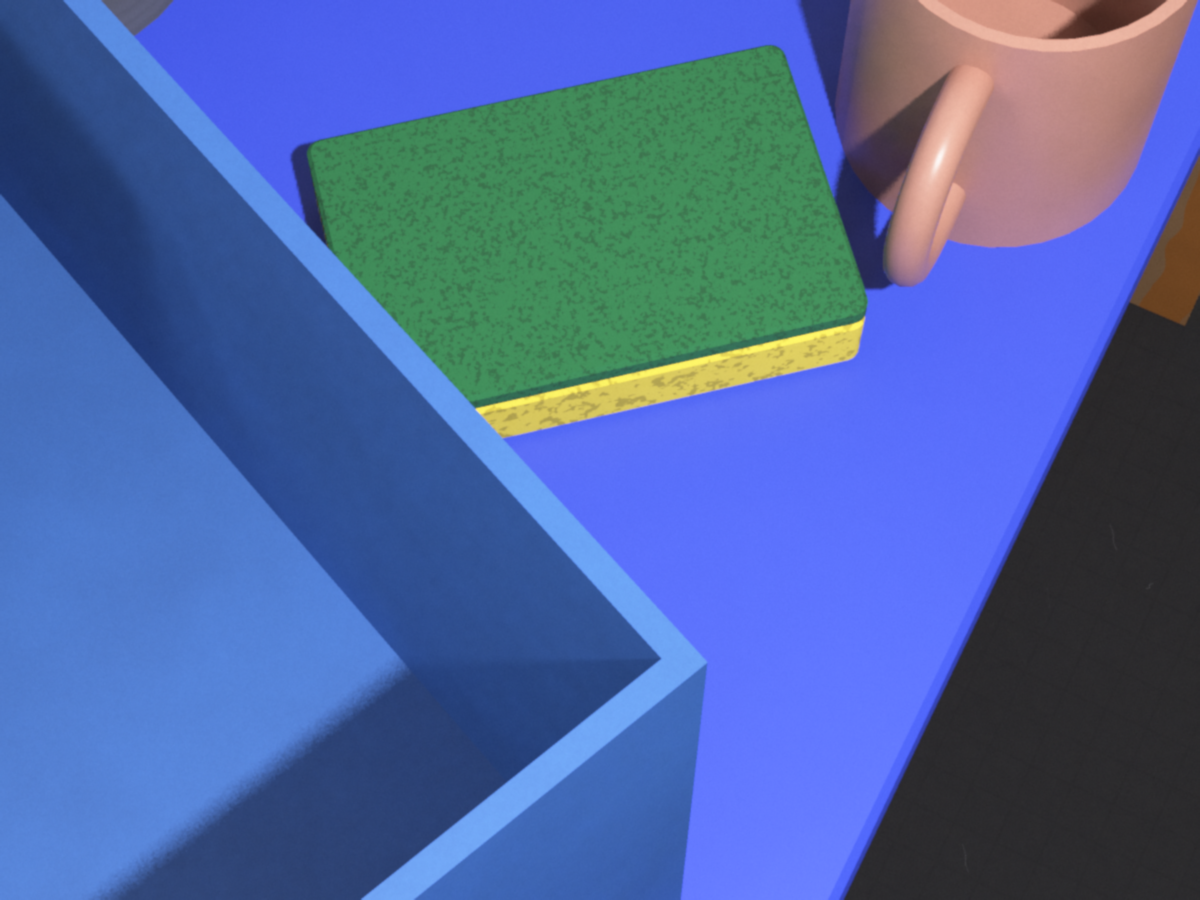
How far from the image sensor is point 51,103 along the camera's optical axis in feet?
1.561

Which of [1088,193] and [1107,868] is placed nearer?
[1088,193]

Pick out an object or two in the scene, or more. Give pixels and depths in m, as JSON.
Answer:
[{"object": "sponge", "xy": [602, 239], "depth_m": 0.562}]

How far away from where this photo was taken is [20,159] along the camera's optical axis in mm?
541

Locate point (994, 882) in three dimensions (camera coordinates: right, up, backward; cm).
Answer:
(22.2, -24.3, -140.0)

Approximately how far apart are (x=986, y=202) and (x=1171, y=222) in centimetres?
93.0

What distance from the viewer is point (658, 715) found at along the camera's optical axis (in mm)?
368

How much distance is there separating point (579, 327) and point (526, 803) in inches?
8.33

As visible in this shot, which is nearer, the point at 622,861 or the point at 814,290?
the point at 622,861

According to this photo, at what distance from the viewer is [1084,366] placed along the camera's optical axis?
0.576 meters

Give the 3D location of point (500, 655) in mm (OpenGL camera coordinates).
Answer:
(-18, -38, -455)

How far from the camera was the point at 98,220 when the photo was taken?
0.511 metres

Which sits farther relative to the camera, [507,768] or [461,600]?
[507,768]

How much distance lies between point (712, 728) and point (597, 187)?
126 mm

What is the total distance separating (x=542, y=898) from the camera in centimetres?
40.3

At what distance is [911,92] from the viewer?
549mm

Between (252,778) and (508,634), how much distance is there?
11.5cm

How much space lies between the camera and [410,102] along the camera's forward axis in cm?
60.7
